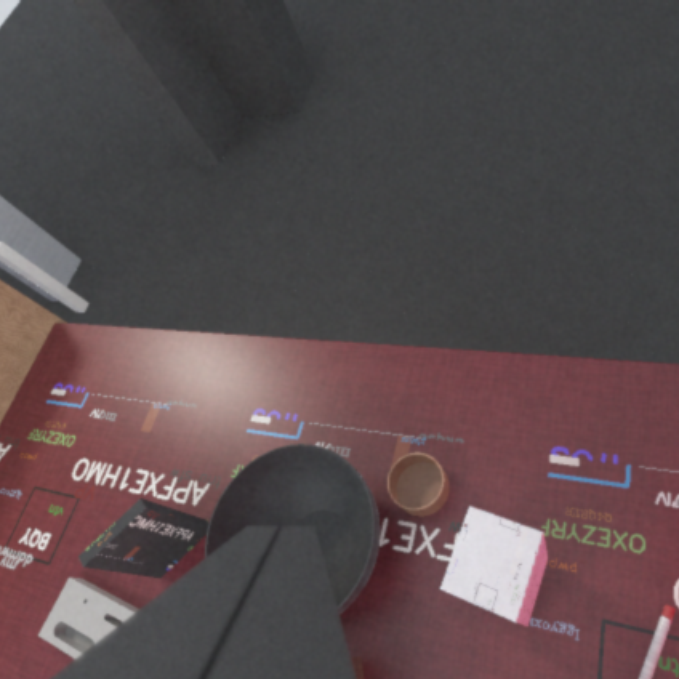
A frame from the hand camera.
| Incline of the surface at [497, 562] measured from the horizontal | 0 degrees |
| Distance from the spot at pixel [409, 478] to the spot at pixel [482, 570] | 20.4cm |
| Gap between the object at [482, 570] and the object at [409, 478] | 5.9cm |
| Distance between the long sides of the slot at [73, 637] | 1.7cm |
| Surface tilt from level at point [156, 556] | 90 degrees |
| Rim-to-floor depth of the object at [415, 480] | 2.8cm |
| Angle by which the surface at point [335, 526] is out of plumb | 89 degrees |
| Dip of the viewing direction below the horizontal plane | 52 degrees |
